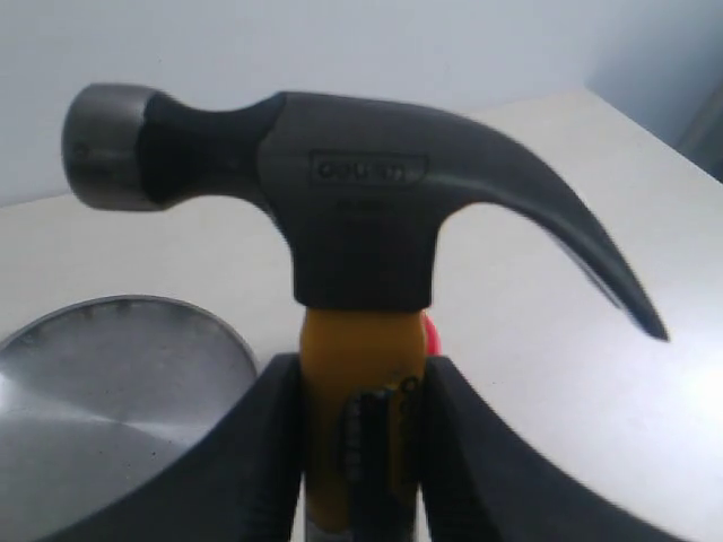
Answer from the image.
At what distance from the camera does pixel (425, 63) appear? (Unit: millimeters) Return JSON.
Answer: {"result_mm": 685}
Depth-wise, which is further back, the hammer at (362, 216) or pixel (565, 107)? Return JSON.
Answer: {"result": "pixel (565, 107)"}
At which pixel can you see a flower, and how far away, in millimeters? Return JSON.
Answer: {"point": null, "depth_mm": null}
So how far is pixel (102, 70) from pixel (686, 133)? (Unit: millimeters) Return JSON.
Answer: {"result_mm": 1278}
